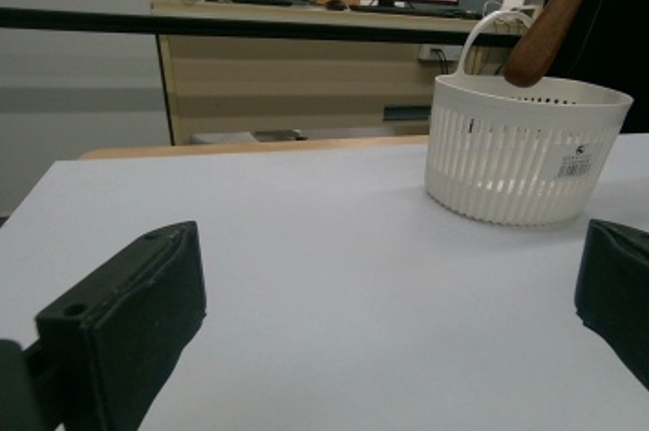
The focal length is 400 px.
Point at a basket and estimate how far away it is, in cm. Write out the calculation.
Position in the image: (521, 141)
Opposite edges: (429, 133), (602, 164)
Apparent size = sqrt((602 - 429)^2 + (164 - 133)^2) = 176 px
Physical size: about 13.6 cm
Depth = focal length * physical size / apparent size = 400 * 13.6 / 176 = 30.9 cm
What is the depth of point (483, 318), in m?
0.224
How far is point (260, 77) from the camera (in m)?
1.385
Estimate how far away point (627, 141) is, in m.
0.573
